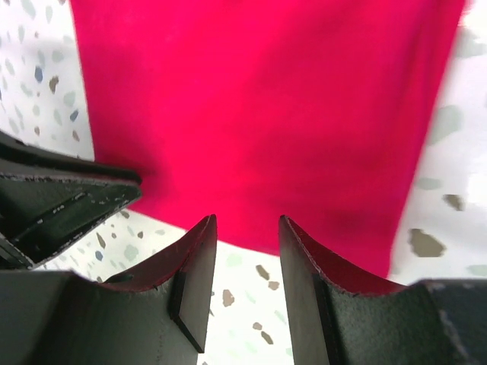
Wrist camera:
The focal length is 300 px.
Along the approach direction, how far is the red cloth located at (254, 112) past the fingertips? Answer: 0.067 m from the fingertips.
